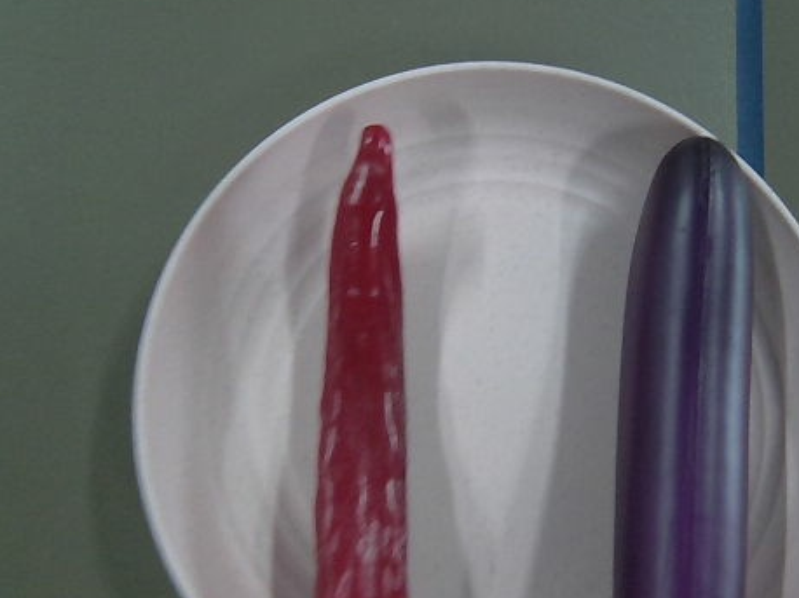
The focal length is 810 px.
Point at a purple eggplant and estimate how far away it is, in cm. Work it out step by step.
Pixel: (662, 494)
Opposite edges: (620, 445), (748, 448)
Size in the image = sqrt((748 - 620)^2 + (448 - 445)^2) = 128 px
Physical size ≈ 3.9 cm
Depth = focal length * physical size / size in the image = 810 * 3.9 / 128 = 24.7 cm
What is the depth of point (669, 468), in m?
0.242
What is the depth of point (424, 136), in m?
0.276
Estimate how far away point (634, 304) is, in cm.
26.5
